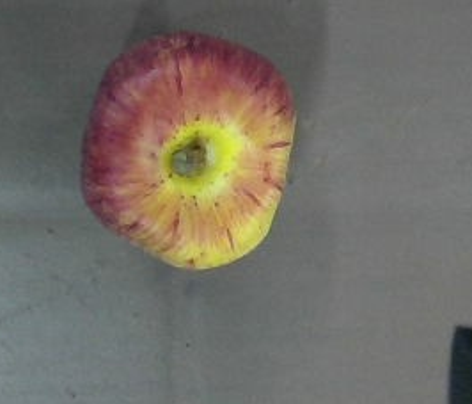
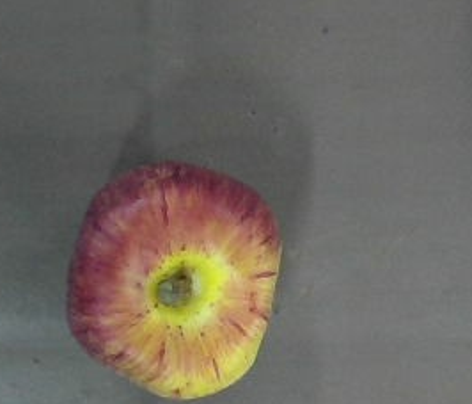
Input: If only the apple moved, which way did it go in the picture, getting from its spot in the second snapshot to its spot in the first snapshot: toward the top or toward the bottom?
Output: toward the top
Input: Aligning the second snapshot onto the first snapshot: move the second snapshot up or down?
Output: up
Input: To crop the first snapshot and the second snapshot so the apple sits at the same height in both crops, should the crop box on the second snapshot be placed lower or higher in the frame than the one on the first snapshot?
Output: lower
